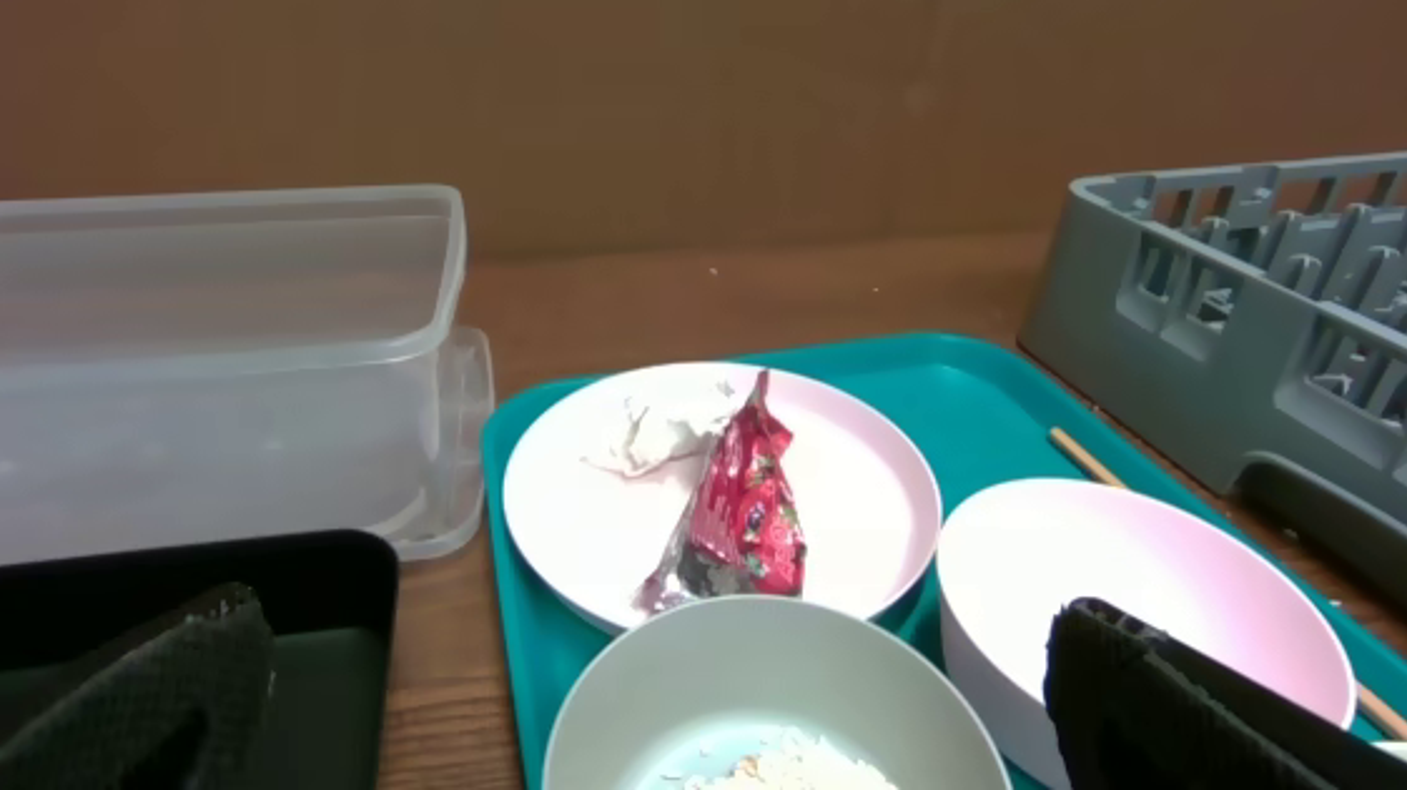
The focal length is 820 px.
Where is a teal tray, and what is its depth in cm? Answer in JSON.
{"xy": [969, 400], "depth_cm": 45.2}
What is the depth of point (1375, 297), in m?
0.52
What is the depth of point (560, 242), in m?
0.62
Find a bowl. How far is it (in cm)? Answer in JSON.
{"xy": [751, 665], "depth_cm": 26.5}
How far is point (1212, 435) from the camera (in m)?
0.39
